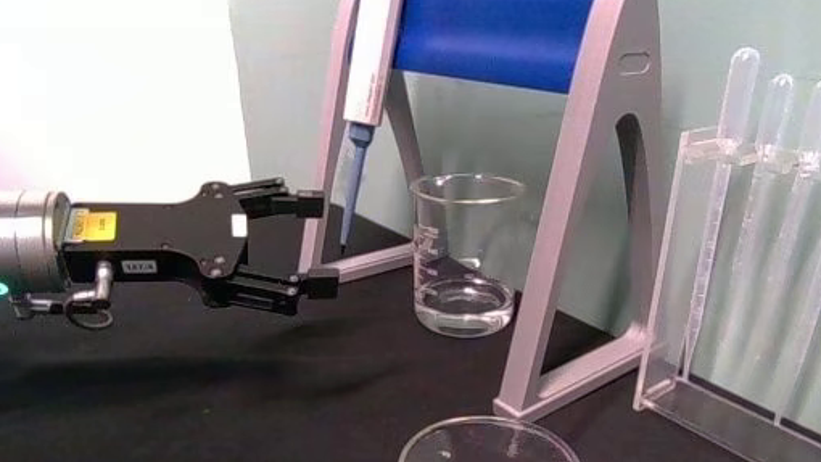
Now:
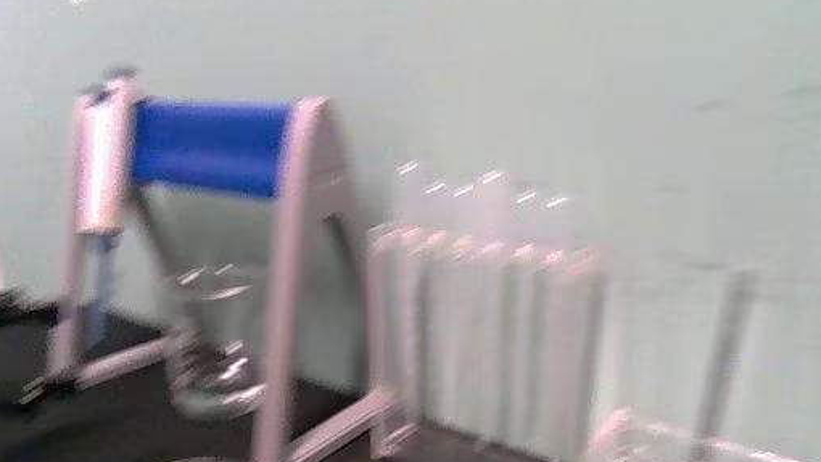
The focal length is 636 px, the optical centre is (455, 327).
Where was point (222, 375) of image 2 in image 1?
[466, 290]
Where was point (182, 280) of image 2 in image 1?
[438, 181]
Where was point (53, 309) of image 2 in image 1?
[322, 200]
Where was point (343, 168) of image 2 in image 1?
[653, 54]
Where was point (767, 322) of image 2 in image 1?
out of view
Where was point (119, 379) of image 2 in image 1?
[360, 281]
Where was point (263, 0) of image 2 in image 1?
out of view
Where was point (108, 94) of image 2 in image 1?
out of view
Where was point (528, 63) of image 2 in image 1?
out of view
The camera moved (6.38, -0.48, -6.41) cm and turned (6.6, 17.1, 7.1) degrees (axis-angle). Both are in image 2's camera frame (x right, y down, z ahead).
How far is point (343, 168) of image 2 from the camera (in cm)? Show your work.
Same point in image 1: (653, 54)
Lens distortion: small
Corrected for the turn = (653, 54) rotated by (-6.6, -17.1, -7.1) degrees = (426, 137)
Parallax in x = 426 − 343 = 83 px
Pixels from centre = 426 − 455 = -29 px
Depth = (focal length × move right − pixels from centre × move ahead) ÷ parallax = (636 × 6.38 − (-29) × (-6.41)) ÷ 83 = (4057.68 − 185.89) ÷ 83 = 3871.79 ÷ 83 = 46.6 cm
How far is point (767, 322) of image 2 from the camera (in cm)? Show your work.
Same point in image 1: out of view, so can't triangulate
Estimated depth ≈ 39.3 cm
